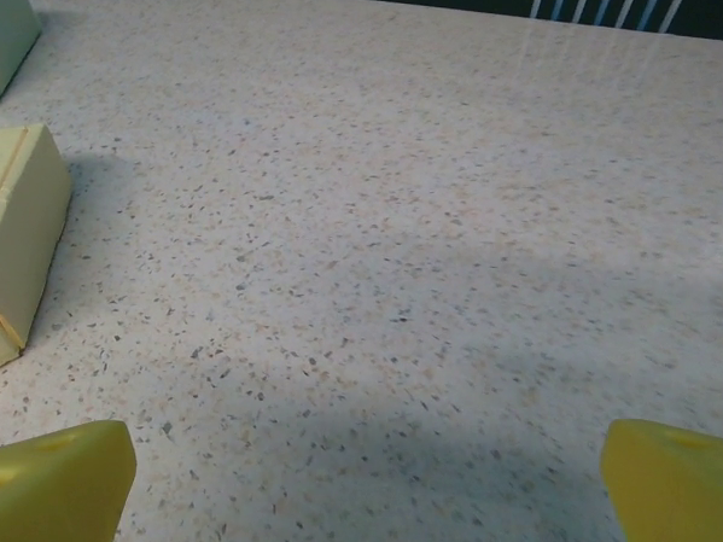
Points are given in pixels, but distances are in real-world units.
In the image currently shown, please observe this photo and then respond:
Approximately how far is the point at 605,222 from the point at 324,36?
0.263 metres

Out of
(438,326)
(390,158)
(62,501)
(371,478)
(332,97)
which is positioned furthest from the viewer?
(332,97)

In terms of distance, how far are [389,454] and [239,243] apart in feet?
0.403

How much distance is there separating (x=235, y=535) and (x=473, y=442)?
0.087 meters

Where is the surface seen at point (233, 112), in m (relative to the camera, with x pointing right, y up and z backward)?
(-0.083, 0.103, -0.306)

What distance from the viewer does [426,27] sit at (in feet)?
1.311

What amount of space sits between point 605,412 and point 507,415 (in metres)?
0.039

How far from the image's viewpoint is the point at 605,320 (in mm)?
210

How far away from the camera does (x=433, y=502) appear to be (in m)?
0.159

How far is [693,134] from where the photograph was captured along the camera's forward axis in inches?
12.11

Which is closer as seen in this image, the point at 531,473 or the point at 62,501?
the point at 62,501

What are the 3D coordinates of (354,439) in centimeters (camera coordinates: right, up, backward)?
(-0.3, -6.1, -17.2)

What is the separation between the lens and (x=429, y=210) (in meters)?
0.251

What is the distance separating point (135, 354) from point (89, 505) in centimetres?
11.9

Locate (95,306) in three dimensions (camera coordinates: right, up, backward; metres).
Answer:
(-0.116, -0.015, -0.205)

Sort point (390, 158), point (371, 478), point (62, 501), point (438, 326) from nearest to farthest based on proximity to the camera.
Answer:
point (62, 501)
point (371, 478)
point (438, 326)
point (390, 158)

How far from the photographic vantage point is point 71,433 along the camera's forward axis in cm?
8.4

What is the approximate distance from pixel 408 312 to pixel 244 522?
0.103m

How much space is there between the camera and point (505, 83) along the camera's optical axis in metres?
0.342

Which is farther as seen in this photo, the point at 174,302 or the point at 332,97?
the point at 332,97

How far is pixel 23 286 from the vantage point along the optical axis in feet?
0.622

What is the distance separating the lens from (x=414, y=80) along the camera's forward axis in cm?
34.0

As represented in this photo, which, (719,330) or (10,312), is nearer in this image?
(10,312)
